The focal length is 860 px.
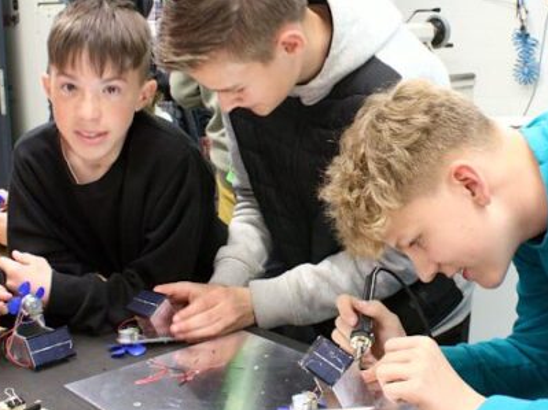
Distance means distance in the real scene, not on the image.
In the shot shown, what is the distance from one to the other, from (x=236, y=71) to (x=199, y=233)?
353 millimetres

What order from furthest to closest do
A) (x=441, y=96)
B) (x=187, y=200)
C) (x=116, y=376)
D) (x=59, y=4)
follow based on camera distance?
(x=59, y=4) > (x=187, y=200) > (x=116, y=376) > (x=441, y=96)

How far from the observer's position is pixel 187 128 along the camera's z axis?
3.01 m

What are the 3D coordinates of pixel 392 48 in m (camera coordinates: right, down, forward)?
(0.19, -0.25, 1.33)

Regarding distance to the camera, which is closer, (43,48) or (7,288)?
(7,288)

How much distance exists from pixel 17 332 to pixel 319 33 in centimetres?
61

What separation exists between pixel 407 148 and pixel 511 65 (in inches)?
151

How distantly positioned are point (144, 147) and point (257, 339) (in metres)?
0.41

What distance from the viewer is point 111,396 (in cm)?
108

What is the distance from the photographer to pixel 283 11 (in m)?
1.23

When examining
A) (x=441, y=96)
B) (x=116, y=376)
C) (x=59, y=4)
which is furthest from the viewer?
(x=59, y=4)

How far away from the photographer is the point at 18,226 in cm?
151

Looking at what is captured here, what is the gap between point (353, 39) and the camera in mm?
1296

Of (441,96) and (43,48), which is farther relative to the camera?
(43,48)

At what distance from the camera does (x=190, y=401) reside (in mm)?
1063

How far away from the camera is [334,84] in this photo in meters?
1.32

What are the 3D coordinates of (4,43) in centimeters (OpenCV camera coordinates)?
(-119, -73, 393)

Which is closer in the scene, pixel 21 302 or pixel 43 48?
pixel 21 302

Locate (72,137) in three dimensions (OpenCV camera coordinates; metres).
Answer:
(-0.33, -0.11, 1.46)

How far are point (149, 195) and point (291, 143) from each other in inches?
10.4

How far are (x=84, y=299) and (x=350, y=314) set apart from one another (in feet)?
1.36

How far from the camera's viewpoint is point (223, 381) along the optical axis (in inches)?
43.9

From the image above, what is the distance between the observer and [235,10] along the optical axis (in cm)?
119
